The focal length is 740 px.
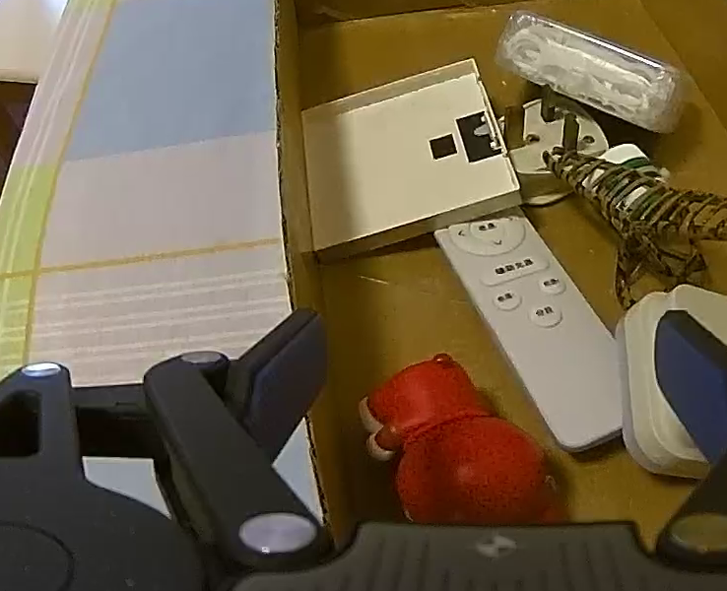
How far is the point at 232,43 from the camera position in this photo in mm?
397

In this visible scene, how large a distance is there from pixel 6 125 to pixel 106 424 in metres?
1.175

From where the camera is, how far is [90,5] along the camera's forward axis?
44.2 cm

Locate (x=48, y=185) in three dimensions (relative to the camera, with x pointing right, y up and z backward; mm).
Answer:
(-163, 48, -351)

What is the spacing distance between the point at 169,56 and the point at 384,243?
19.5 centimetres

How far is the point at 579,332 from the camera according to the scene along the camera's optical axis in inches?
9.89

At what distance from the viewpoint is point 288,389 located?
123 millimetres

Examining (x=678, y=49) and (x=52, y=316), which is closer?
(x=52, y=316)

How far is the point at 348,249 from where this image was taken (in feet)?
0.969

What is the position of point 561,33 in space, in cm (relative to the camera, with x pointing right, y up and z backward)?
(8.6, 11.4, -30.1)

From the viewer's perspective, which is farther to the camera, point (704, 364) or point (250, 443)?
point (704, 364)

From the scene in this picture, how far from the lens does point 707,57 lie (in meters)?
0.321

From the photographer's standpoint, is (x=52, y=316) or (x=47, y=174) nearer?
(x=52, y=316)

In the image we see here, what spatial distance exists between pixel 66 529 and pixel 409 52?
347 millimetres

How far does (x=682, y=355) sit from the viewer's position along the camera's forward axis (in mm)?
116

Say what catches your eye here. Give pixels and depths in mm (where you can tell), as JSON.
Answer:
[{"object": "open brown cardboard box", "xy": [308, 71]}, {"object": "white remote control", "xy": [527, 329], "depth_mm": 255}]

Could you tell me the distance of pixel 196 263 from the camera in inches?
12.36

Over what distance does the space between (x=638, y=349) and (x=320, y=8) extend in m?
0.262
